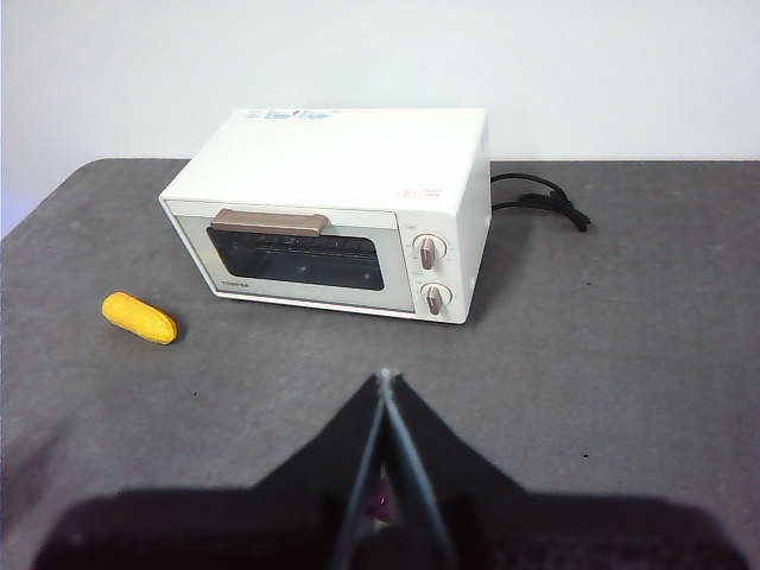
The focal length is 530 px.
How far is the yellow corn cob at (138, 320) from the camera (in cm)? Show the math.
Actual size: about 4.3 cm
Endpoints: (133, 333), (146, 304)
Apparent size = sqrt((146 - 133)^2 + (333 - 304)^2) = 32 px
Distance from the camera = focal length * actual size / apparent size = 530 * 4.3 / 32 = 71.2 cm
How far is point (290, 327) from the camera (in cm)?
73.5
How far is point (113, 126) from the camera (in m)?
1.080
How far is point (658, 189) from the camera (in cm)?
81.7
